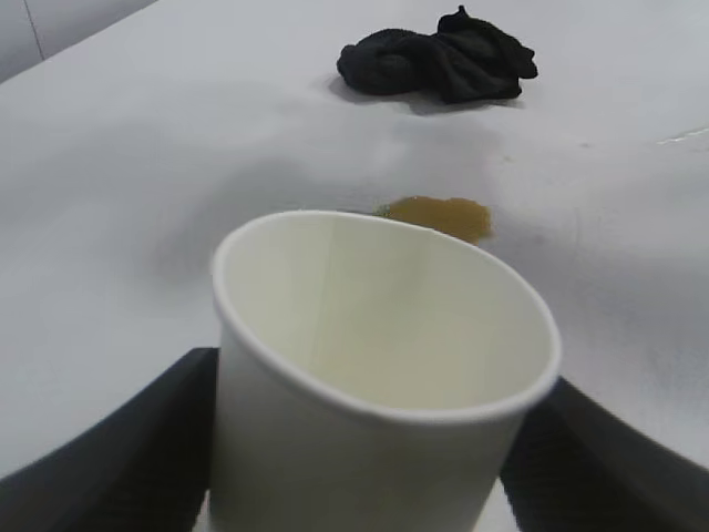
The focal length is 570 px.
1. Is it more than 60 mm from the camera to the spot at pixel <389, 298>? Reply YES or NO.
YES
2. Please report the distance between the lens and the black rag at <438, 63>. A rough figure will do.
35 cm
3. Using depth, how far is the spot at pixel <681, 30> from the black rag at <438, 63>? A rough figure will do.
26 cm
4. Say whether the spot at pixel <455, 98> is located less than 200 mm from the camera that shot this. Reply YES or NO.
NO
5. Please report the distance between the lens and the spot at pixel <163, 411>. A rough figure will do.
9 cm
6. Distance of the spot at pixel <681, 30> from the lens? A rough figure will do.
47 cm
